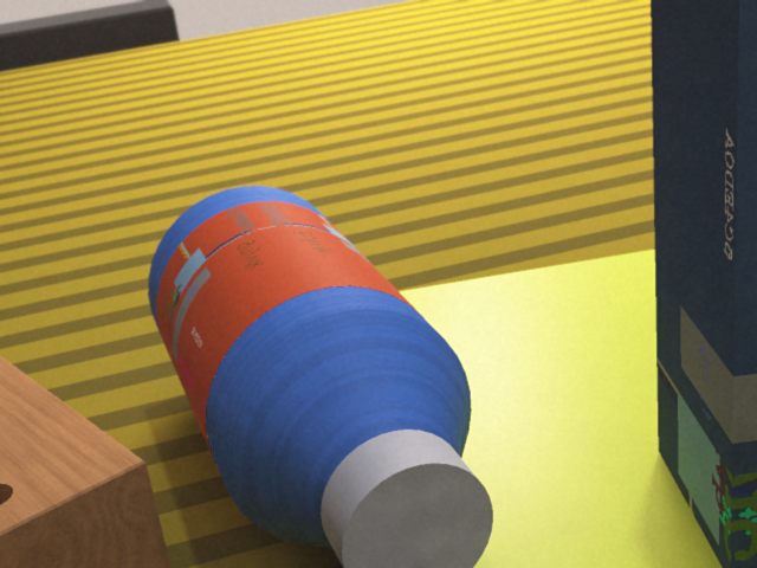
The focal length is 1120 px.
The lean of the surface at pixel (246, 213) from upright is 88 deg.
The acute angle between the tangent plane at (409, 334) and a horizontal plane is 44 deg.
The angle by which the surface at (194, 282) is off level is 45 deg.
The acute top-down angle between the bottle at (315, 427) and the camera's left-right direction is 70 deg.
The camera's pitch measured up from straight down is 66 deg.
